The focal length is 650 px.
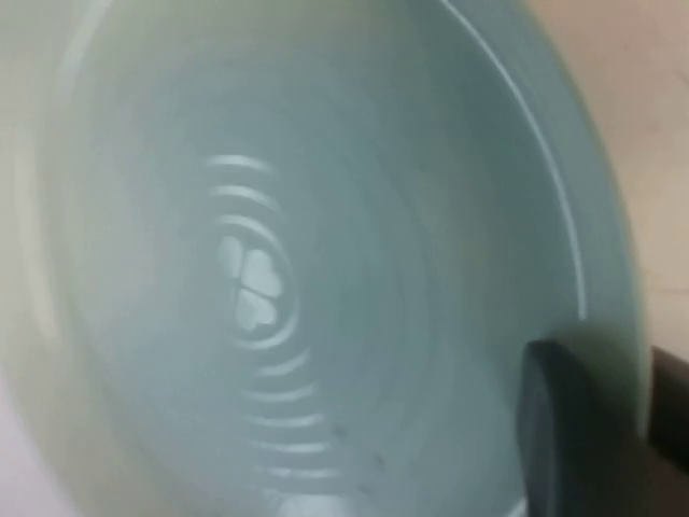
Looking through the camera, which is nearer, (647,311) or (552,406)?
(552,406)

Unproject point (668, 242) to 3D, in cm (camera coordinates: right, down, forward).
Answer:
(6.5, -0.5, 12.9)

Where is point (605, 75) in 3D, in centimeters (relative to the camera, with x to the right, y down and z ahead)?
(5.4, -3.8, 13.1)

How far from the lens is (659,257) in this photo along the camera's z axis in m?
0.13

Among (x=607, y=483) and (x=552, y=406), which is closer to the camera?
(x=607, y=483)

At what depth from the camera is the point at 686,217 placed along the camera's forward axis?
0.416 ft

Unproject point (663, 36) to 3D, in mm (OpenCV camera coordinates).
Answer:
(63, -44, 125)

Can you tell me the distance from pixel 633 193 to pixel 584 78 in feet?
0.08

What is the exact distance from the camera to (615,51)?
13.0 cm

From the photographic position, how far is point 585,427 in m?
0.08

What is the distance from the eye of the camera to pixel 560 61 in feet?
0.45

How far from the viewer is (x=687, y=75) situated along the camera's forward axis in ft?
0.41

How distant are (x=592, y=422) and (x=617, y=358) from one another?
0.091ft

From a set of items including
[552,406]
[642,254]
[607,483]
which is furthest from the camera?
[642,254]

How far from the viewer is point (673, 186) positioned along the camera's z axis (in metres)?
0.13

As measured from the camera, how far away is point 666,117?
12.7 cm

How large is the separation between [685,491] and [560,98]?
91mm

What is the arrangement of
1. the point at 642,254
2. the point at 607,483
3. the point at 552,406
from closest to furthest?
the point at 607,483 < the point at 552,406 < the point at 642,254

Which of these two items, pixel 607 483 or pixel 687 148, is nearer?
pixel 607 483

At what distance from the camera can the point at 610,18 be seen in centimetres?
12.9

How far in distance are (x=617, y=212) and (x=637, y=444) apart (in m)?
0.07
